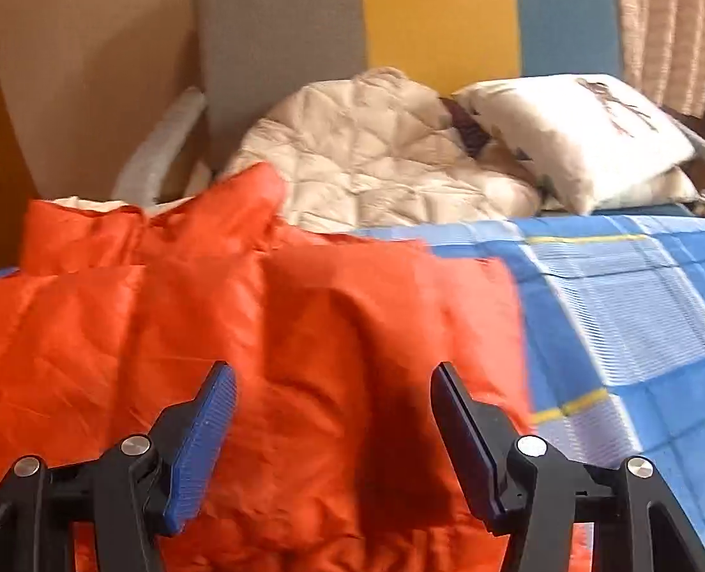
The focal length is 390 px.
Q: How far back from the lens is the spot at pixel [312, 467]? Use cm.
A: About 13.8 cm.
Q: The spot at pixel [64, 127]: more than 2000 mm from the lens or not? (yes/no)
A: no
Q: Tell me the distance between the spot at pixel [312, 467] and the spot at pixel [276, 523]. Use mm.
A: Roughly 26 mm in a straight line.
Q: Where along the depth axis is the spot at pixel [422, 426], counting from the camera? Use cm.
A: I'd say 14.4 cm.
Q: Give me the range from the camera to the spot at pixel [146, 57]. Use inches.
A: I'd say 37.6 in.
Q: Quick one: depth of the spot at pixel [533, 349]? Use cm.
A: 24.9 cm or so.
